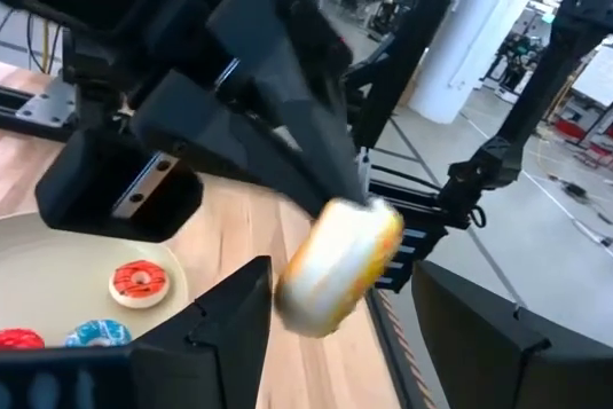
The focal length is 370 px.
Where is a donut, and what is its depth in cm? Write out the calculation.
Pixel: (339, 266)
Edge pixels: (293, 331), (380, 199)
Apparent size = √((380 - 293)² + (331 - 199)²) = 158 px
Physical size ≈ 4.3 cm
Distance from the camera = focal length × physical size / apparent size = 370 × 4.3 / 158 = 10.1 cm
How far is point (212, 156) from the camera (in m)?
0.12
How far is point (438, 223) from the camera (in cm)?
66.6
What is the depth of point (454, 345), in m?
0.08
